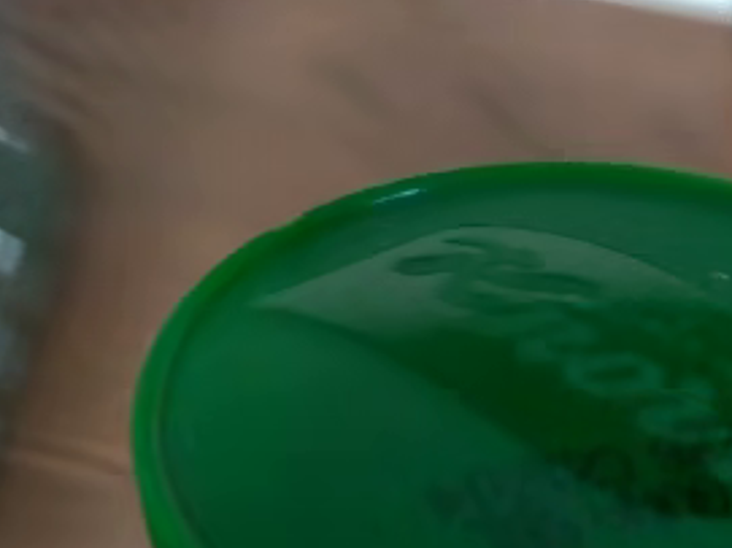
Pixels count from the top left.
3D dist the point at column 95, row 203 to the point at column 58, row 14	129 mm
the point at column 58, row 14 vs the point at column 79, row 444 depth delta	111 mm
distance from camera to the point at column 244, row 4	571 mm
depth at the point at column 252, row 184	518 mm
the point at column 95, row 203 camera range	517 mm
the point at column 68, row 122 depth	540 mm
